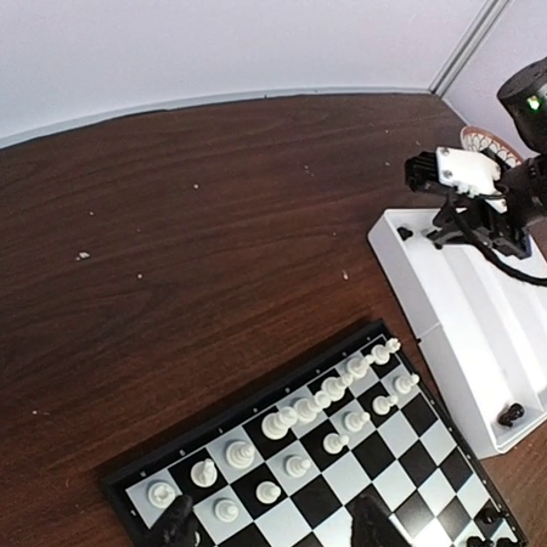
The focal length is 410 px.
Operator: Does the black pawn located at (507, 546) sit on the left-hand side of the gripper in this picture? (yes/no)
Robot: No
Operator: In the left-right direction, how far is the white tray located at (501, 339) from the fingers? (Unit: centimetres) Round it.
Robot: Right by 26 cm
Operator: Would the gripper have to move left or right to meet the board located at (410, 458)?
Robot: Right
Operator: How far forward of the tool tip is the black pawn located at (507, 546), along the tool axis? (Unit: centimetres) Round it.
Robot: About 11 cm
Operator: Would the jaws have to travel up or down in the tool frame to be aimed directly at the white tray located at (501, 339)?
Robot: Down
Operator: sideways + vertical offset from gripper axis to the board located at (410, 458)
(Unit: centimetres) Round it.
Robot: Right by 11 cm, down by 16 cm
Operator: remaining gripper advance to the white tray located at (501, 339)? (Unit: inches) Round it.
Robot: About 12 in
